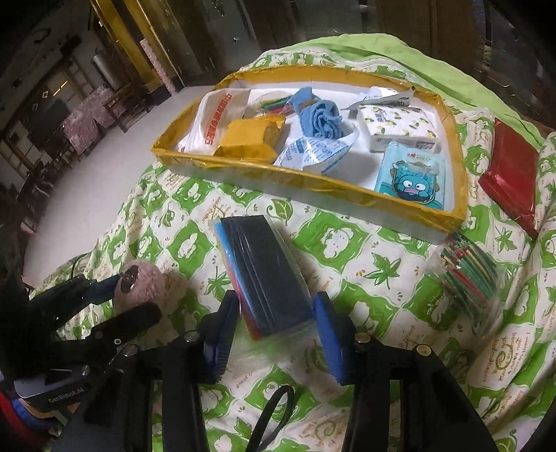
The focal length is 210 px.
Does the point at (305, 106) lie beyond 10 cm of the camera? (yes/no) yes
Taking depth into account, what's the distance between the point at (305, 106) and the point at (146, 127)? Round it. about 216 cm
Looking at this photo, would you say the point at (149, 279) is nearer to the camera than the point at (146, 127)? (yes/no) yes
